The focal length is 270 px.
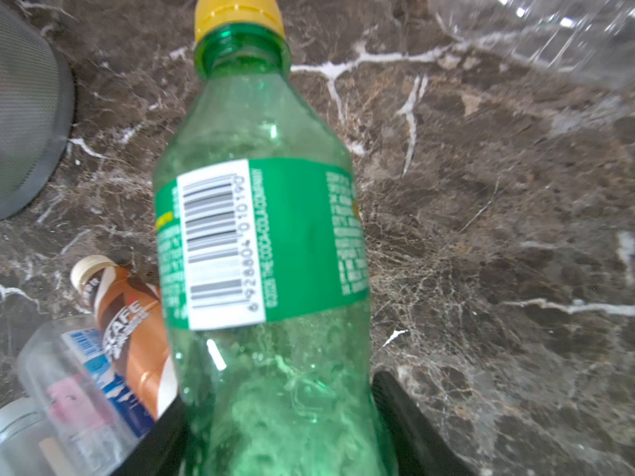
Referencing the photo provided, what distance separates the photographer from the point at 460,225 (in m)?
0.185

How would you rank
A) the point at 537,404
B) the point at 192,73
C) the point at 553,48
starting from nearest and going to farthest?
the point at 537,404, the point at 553,48, the point at 192,73

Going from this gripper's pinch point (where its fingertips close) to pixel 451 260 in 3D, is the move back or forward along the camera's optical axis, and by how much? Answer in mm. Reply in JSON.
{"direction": "forward", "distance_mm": 89}

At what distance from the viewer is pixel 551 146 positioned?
182 millimetres

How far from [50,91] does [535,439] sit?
1.548ft

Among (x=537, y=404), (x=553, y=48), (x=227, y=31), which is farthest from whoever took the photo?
(x=553, y=48)

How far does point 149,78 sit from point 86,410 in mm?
274

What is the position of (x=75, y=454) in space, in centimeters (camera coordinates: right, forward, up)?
(-15.5, 15.7, -13.0)

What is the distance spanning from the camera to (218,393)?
0.055 meters

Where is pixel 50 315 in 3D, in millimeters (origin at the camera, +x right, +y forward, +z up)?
(-265, 239, -72)

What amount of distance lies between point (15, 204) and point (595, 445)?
19.80 inches

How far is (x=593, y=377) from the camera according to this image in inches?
6.44

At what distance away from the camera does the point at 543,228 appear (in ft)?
0.581

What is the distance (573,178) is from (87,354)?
33.3 cm

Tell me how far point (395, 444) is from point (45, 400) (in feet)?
0.763

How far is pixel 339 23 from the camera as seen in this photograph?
22.2 cm

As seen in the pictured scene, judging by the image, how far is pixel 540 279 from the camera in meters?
0.174

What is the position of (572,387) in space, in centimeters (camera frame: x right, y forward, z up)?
(14.0, 16.5, -7.8)

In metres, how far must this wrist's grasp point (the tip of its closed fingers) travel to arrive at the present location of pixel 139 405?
0.138

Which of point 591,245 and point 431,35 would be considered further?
point 431,35

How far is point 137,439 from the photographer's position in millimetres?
153

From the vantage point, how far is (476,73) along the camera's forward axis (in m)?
0.196

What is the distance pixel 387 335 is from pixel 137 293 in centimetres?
17.4

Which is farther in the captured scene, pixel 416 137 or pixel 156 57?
pixel 156 57

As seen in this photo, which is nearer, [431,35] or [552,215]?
[552,215]

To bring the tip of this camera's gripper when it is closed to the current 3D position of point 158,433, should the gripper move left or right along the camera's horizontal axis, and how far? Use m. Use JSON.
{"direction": "left", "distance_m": 0.030}

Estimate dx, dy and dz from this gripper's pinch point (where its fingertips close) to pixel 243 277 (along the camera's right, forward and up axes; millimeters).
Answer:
(-5, -41, 42)
